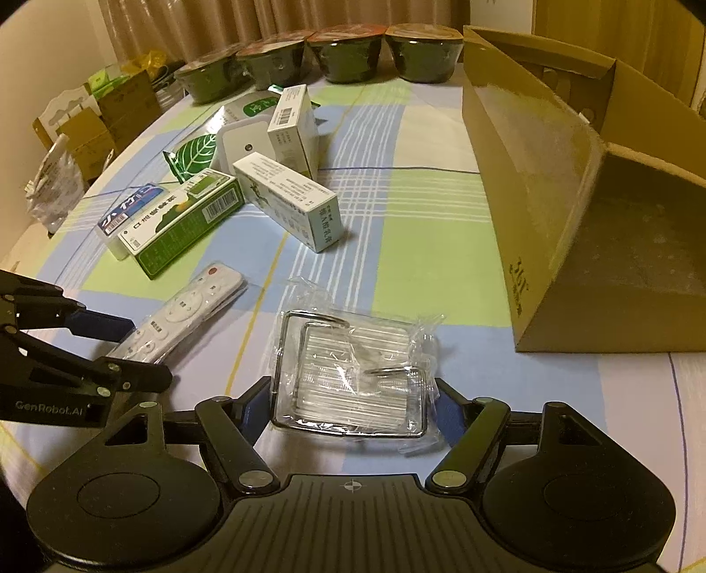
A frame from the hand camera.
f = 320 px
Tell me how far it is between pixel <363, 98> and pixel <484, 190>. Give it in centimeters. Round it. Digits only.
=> 27
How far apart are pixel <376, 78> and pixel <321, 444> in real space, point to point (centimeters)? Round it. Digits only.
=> 55
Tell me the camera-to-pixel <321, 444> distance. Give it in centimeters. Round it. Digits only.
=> 16
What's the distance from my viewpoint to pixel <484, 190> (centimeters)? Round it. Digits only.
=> 26
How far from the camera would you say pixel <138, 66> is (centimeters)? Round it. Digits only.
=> 100
